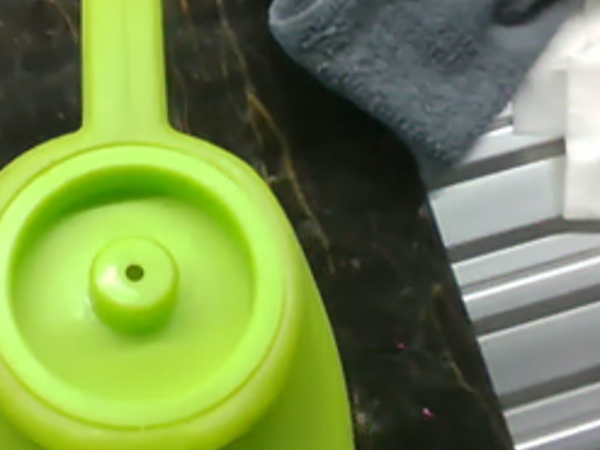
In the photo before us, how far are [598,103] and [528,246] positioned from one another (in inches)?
3.25

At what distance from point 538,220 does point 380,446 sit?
14.6 centimetres

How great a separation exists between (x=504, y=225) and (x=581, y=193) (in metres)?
0.04

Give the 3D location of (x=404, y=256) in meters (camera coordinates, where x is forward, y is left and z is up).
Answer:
(0.585, -0.054, -0.016)

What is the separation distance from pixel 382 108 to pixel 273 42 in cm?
7.6

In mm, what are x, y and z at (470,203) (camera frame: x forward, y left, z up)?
(596, -89, 12)

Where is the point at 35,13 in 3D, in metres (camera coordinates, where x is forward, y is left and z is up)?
(0.556, 0.137, 0.110)

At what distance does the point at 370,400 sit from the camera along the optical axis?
1.886 ft

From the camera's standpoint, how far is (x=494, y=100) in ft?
1.89

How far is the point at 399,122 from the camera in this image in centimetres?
55.0

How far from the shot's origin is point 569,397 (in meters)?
0.60

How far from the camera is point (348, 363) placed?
1.885 feet

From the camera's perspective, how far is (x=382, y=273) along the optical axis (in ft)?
1.91

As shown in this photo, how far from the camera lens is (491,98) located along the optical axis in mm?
576

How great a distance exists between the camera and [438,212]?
23.30 inches

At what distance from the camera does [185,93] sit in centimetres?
56.9
